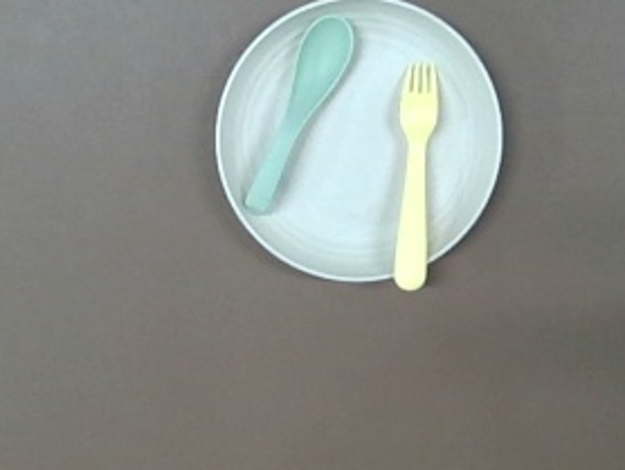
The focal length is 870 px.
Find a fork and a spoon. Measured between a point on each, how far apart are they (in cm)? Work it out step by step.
Fork: at (421, 86), depth ≈ 61.2 cm
Spoon: at (327, 48), depth ≈ 60.7 cm
Offset in the image plane ≈ 7.1 cm
Depth offset = 61.2 − 60.7 = 0.5 cm
Total distance = √(offset in the image plane² + depth offset²) = √(7.1² + 0.5²) = 7.1 cm
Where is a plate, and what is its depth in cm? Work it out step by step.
Position in the image: (331, 221)
Opposite edges: (216, 138), (502, 138)
Apparent span = 502 − 216 = 286 px
Actual span ≈ 20.1 cm
Distance = focal length × actual span ÷ apparent span = 870 × 20.1 ÷ 286 = 61.1 cm
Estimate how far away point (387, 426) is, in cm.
66.0
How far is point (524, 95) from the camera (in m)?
0.615
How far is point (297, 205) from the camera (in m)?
0.636
